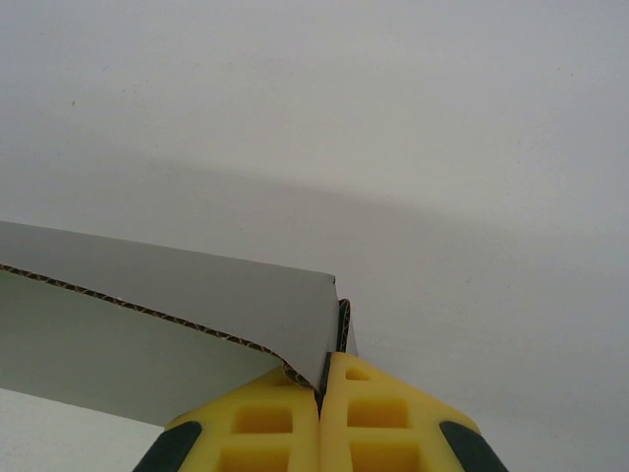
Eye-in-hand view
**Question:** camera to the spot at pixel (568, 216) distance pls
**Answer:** About 213 mm.

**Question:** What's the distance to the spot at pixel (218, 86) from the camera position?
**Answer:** 275 mm from the camera.

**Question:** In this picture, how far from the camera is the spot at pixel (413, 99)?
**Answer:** About 254 mm from the camera.

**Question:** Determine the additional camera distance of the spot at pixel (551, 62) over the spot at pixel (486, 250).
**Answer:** The gap is 44 mm.

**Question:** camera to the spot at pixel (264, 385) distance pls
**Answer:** Maybe 77 mm.

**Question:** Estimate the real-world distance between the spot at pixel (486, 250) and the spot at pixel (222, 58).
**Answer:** 228 mm or so.

